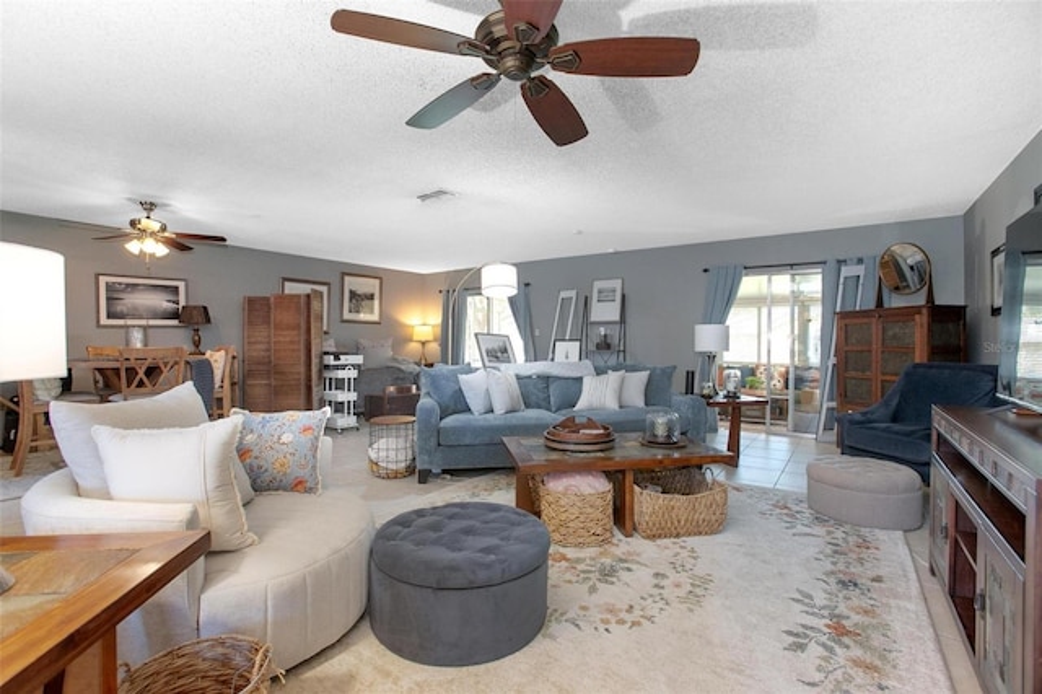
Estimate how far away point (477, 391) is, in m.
4.223
